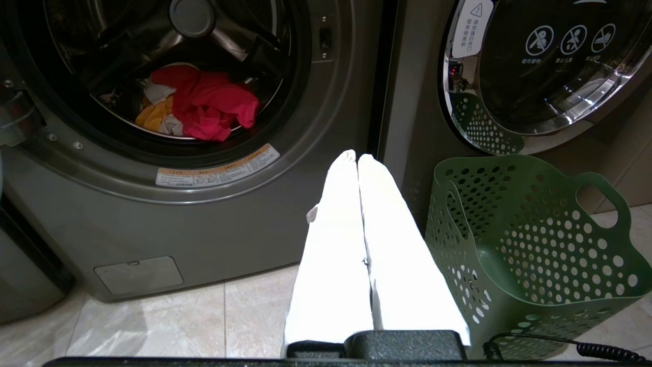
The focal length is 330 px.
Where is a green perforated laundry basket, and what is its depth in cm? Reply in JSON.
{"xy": [546, 271], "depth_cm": 73.7}
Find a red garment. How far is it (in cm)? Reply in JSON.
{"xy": [214, 102], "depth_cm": 69.1}
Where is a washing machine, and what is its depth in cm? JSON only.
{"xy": [515, 70], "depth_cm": 63.8}
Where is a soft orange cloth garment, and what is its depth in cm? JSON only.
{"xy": [157, 111], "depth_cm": 72.4}
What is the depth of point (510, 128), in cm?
70.8
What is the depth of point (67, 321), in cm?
75.7
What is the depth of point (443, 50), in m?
0.58
